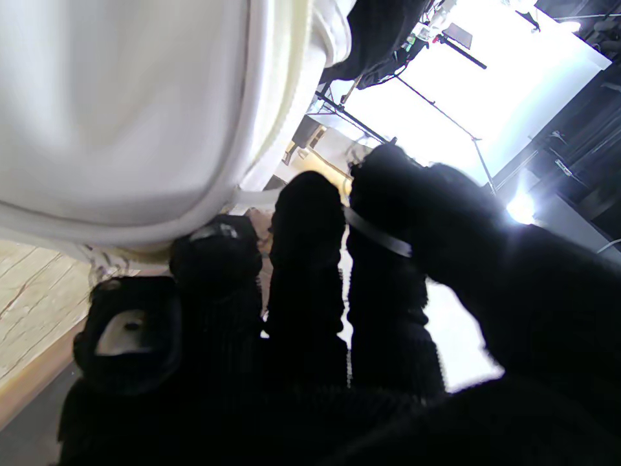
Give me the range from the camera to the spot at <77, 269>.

0.365 m

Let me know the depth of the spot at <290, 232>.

0.103 m

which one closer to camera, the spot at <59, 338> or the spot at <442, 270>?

The spot at <442, 270>

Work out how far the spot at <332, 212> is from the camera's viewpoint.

0.104 m

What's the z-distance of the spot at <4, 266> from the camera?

0.262 m

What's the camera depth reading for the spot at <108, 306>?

0.072 m

